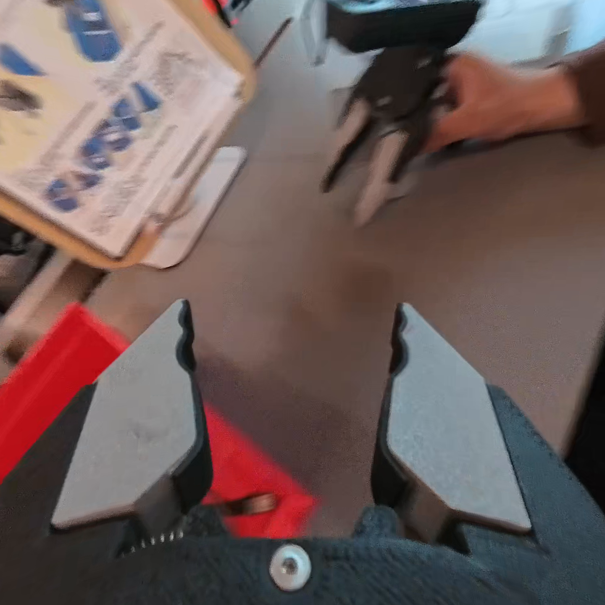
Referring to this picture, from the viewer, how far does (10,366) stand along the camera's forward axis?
0.502 m

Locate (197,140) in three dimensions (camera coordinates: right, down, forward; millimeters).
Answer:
(-124, -188, 416)

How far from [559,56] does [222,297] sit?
0.460 metres

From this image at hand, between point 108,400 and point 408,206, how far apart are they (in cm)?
36.0

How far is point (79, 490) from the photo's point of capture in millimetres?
60

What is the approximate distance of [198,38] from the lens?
42.9 centimetres

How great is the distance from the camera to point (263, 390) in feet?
1.083

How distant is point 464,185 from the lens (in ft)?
1.195

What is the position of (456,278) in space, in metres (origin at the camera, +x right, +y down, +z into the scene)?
(0.141, -0.020, 0.317)

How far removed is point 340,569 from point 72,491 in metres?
0.051

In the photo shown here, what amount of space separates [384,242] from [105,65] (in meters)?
0.345

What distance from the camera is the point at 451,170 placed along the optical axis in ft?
1.247

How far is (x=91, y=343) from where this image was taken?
359 mm

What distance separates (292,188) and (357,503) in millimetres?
373

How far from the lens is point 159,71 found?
40.2 cm

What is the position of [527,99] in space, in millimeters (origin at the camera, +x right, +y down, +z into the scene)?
(199, -177, 322)

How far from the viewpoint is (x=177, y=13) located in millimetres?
418
